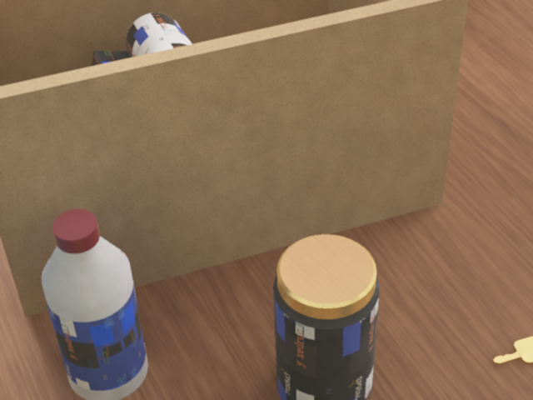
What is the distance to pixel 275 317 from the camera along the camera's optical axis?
2.262ft

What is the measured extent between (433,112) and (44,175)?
12.59 inches

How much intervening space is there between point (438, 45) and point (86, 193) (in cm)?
29.6

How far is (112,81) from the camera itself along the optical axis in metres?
0.692

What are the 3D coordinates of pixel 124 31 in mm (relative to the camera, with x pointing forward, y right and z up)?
(959, -138, 164)

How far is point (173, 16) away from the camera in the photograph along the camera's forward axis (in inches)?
38.06

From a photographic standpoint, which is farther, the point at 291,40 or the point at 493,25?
the point at 493,25

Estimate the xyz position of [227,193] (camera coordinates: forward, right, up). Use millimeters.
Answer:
(801, -31, 5)

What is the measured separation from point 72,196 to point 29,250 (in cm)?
6.0

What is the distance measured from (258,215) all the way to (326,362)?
7.40 inches

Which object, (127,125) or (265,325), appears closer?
(127,125)

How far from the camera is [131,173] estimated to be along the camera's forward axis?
75.3 centimetres

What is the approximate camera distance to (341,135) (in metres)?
0.801

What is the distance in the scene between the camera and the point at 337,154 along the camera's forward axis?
814 mm

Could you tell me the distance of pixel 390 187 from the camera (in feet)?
2.828

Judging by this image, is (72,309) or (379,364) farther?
(379,364)

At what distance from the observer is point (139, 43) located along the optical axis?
0.871m
